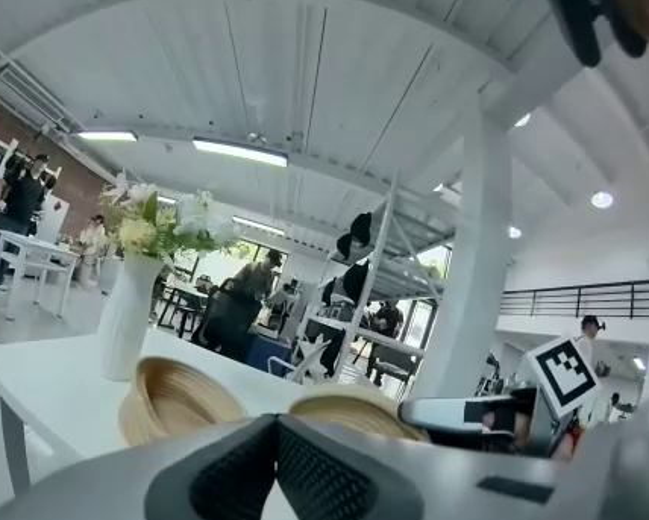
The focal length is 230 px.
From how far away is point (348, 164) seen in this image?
116.59 inches

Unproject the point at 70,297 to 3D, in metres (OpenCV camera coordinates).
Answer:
(-3.860, 0.413, 2.155)

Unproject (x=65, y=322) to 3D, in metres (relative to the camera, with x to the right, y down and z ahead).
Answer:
(-2.855, 0.579, 1.480)

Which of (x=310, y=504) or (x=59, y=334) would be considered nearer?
(x=310, y=504)

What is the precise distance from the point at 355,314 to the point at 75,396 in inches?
47.68

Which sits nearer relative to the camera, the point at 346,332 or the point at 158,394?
the point at 158,394

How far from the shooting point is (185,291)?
3.303 metres

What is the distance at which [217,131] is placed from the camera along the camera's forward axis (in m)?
2.770

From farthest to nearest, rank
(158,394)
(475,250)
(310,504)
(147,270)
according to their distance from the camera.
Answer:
1. (475,250)
2. (147,270)
3. (158,394)
4. (310,504)

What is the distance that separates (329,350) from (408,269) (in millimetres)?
696

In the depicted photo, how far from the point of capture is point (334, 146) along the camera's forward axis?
8.838 feet

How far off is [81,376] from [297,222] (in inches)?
174.50

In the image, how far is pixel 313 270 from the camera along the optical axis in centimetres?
441.1

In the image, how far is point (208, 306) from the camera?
183.2 centimetres

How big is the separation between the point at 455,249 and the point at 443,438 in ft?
4.581

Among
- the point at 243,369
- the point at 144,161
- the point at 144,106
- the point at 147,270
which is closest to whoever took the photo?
the point at 147,270

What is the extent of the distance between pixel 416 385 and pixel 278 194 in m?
3.819

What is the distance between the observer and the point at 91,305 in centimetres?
232.9

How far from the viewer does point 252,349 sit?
5.677ft

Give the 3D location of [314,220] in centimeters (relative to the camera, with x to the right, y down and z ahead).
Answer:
(-18.6, -79.4, 465.5)

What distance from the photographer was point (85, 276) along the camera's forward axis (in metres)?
3.024

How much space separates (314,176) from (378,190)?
3.180 ft

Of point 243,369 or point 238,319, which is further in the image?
point 238,319
